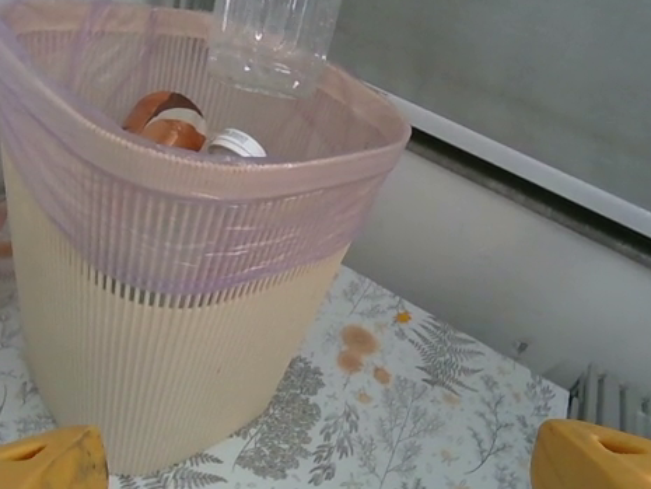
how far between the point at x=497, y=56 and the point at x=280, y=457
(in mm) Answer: 535
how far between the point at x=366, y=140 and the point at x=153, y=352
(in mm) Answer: 217
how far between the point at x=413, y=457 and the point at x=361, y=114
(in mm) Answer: 334
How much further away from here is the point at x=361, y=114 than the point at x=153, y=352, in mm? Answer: 82
